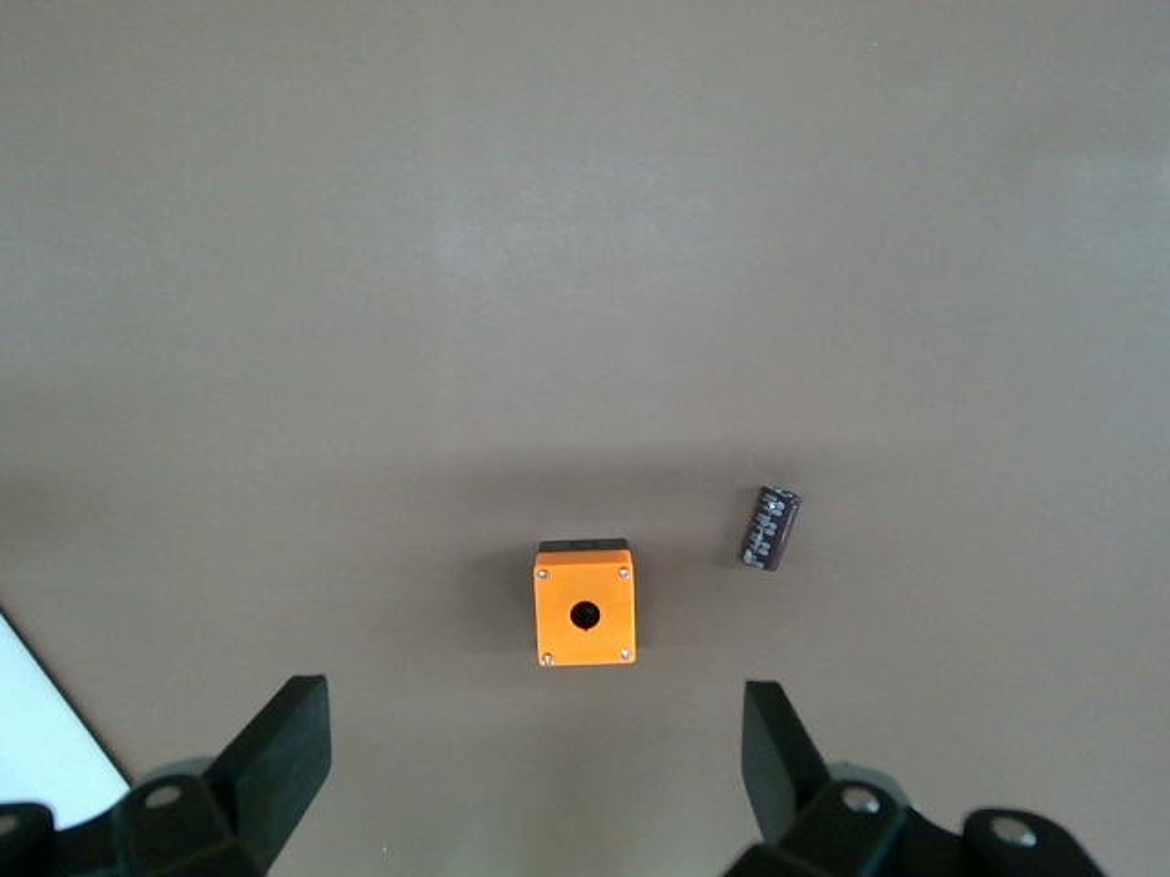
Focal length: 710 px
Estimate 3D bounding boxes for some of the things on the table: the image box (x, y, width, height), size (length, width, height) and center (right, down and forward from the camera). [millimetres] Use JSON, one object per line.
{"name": "orange box", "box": [534, 539, 102, 128], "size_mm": [83, 70, 62], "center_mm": [0, 120, 541]}

